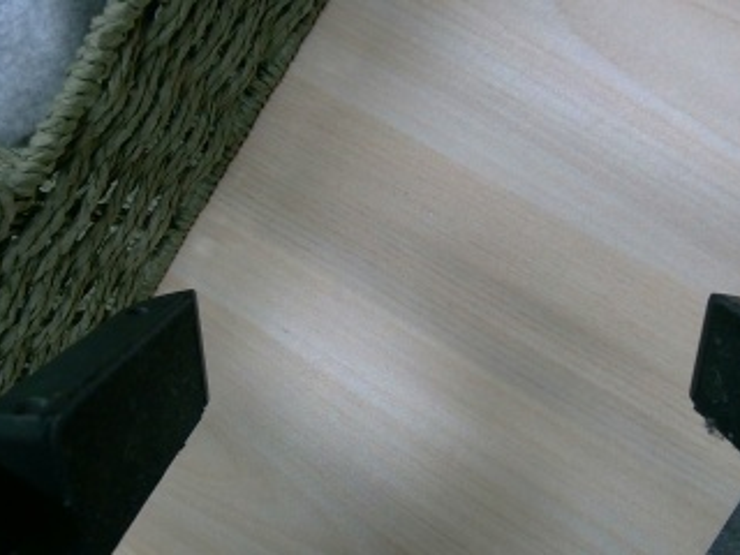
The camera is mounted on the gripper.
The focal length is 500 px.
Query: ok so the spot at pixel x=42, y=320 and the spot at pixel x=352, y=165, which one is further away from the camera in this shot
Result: spot at pixel x=352, y=165
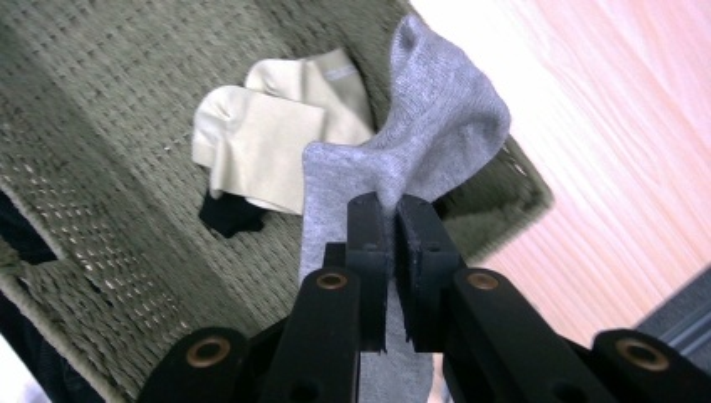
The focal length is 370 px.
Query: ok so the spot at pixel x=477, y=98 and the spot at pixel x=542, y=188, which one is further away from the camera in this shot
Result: spot at pixel x=542, y=188
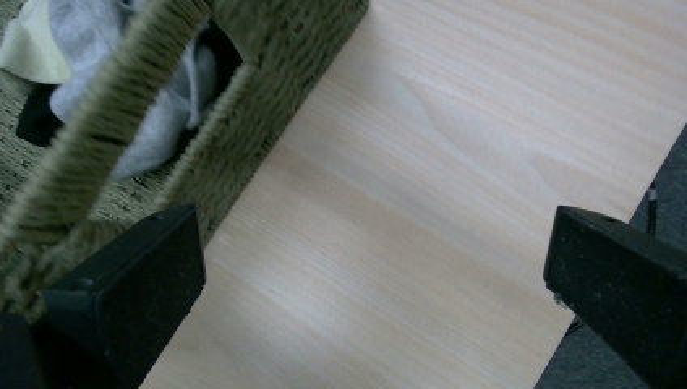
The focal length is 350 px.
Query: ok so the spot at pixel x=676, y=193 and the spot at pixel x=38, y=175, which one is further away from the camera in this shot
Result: spot at pixel x=676, y=193
